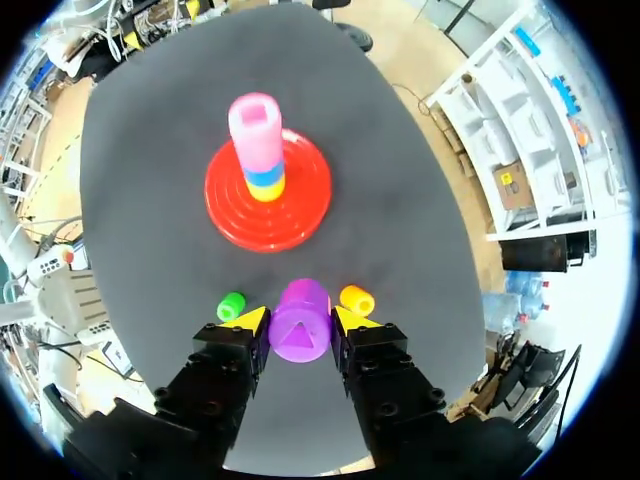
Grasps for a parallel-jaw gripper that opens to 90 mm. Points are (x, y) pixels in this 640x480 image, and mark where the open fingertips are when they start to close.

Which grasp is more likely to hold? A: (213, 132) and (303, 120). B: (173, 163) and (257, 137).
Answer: A

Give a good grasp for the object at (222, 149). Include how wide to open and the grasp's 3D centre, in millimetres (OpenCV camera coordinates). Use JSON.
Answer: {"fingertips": [[214, 143], [295, 117]], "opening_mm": 68, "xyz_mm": [-42, -83, 149]}

